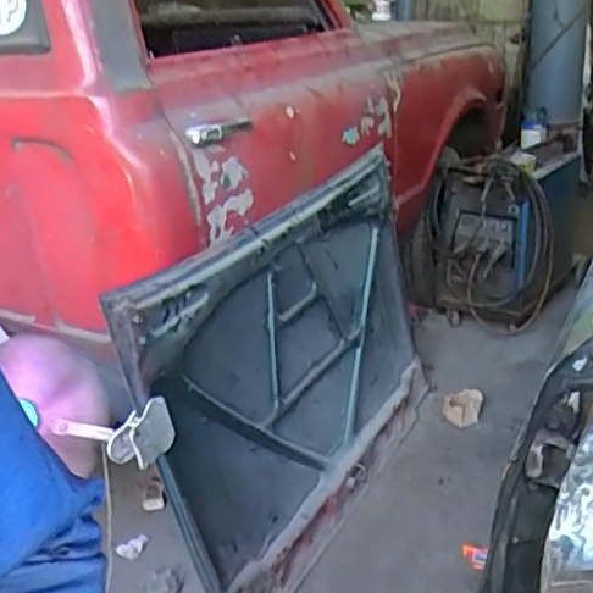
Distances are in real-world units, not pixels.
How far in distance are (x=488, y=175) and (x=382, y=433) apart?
3.556 ft

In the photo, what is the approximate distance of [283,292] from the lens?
1819mm

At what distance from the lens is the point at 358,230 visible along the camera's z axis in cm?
212.3

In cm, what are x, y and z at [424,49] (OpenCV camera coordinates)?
(48.0, -92.6, 264.8)

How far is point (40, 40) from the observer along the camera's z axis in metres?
1.37

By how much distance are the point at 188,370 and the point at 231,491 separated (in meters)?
0.33

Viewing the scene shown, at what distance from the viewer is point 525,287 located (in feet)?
8.75

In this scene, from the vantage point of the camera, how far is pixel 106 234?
152.6cm

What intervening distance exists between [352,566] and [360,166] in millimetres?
1118

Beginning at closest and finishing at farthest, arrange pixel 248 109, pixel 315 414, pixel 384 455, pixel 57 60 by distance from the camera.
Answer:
pixel 57 60, pixel 248 109, pixel 315 414, pixel 384 455

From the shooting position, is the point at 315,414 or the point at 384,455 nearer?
the point at 315,414

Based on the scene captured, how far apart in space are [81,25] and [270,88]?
467 millimetres

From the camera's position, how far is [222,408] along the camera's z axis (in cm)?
158.0

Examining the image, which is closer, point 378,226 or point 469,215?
point 378,226

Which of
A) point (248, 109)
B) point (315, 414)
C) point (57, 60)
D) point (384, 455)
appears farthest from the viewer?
point (384, 455)

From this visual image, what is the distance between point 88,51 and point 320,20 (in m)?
0.86

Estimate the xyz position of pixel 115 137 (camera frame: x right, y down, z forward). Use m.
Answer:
(-0.356, -0.312, 1.396)

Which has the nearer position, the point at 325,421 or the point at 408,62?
the point at 325,421

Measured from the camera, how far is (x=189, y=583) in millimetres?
1763

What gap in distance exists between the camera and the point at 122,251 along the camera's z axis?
1.52 m

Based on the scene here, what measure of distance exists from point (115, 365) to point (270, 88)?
74.2cm

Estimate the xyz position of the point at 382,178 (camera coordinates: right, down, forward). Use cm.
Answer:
(25.9, -35.3, 210.1)

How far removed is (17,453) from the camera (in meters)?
0.30
